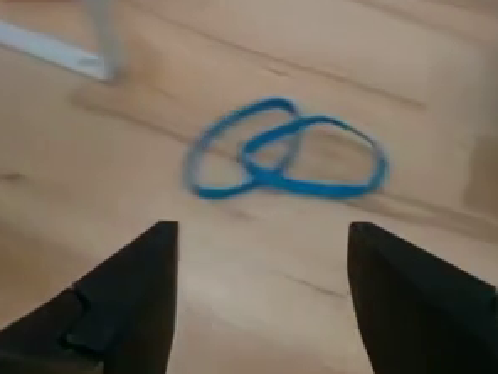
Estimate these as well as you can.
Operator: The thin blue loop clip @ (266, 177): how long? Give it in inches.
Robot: 3.9
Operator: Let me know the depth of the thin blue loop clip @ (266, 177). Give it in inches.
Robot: 11.0
